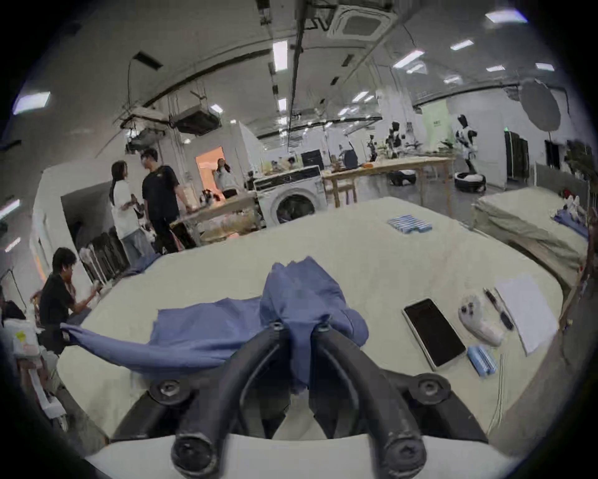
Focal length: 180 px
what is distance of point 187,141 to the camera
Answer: Around 512.9 cm.
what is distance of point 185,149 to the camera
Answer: Around 519.8 cm.
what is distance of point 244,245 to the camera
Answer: Around 91.6 cm.
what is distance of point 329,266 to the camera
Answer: Around 55.9 cm.
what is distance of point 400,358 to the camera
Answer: Around 24.1 cm.
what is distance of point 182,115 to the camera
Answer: Around 363.1 cm.
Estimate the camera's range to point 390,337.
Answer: Looks like 28.7 cm.
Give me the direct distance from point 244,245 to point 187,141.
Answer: They're about 681.9 cm apart.
